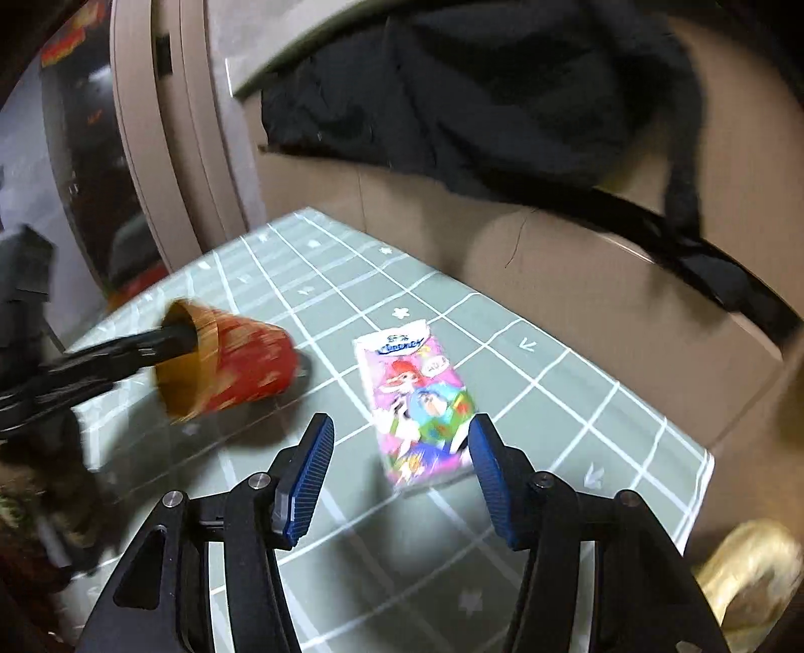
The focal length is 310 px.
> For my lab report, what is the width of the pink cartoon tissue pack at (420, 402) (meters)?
0.055 m
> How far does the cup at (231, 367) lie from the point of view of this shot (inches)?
5.9 in
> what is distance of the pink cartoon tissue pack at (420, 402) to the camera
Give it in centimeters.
16.6 cm
